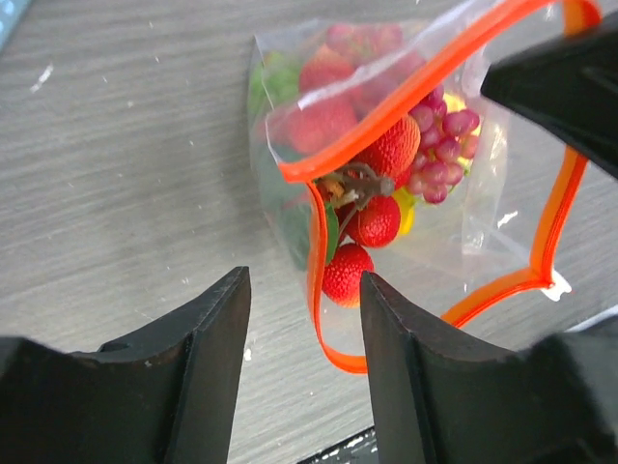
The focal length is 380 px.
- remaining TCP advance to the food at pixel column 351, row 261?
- 5.0 centimetres
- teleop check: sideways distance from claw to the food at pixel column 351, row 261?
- Right: 2.7 centimetres
